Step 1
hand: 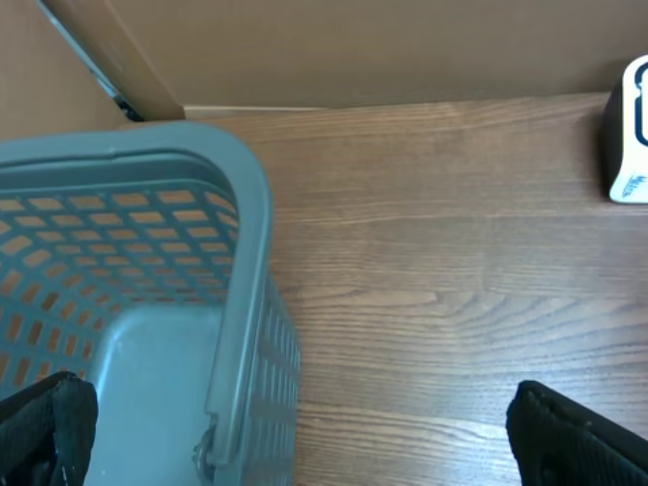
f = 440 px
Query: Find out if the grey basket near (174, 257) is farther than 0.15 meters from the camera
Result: yes
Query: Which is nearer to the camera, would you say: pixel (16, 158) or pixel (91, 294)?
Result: pixel (16, 158)
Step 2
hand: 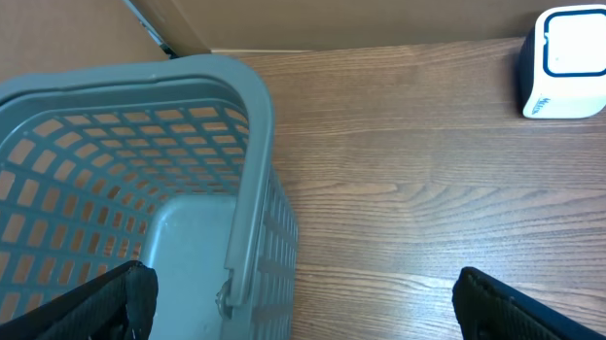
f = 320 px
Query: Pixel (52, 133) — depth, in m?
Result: 0.321
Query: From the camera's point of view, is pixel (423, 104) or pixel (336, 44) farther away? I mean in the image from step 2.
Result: pixel (336, 44)
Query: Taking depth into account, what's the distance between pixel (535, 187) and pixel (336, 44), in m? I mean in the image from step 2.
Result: 0.408
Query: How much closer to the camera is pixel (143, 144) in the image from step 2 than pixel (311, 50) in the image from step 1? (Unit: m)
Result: 0.213
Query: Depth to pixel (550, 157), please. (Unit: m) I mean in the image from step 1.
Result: 0.509
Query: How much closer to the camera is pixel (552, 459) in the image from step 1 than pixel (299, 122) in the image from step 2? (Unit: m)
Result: 0.448
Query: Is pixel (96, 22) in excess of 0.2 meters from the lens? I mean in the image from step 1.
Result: yes
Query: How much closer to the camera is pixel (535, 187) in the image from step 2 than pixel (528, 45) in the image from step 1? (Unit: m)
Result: 0.090
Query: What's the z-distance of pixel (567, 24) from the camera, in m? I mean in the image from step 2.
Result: 0.396
